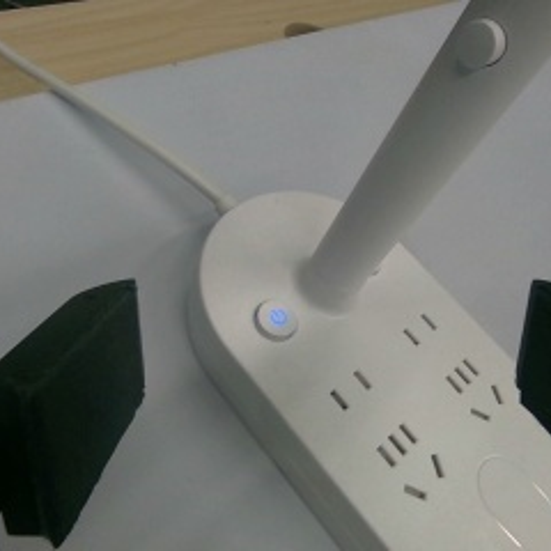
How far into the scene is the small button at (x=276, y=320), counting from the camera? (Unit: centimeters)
18.2
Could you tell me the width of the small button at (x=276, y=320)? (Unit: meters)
0.016
